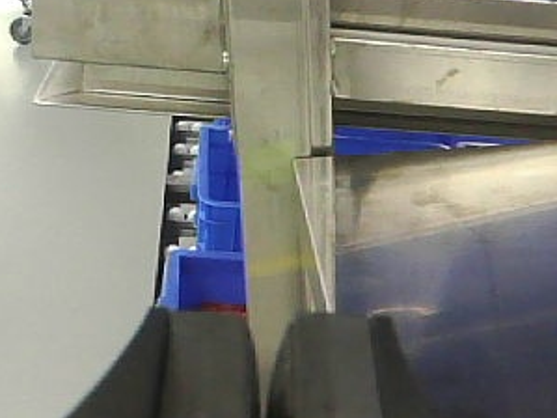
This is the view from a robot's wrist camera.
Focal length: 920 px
For this image, determine the depth of the surface at 53,336. Measure in inches. Return JSON.

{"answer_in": 65.8}

What depth would a depth sensor at the camera report for the surface at 250,142, in inches? Return JSON.

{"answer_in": 22.8}

From the camera's point of view, is the surface at 356,168 or the surface at 479,404 farther away? Return JSON.

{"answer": "surface at 356,168"}

whats closer to the camera the surface at 8,310 or the surface at 226,353
Return JSON.

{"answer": "surface at 226,353"}

How much distance separates the camera from the surface at 500,153, in inches? Return JSON.

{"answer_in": 22.2}

How far do you reckon the surface at 250,142 is from the surface at 53,336, in inches? Return JSON.

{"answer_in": 46.9}

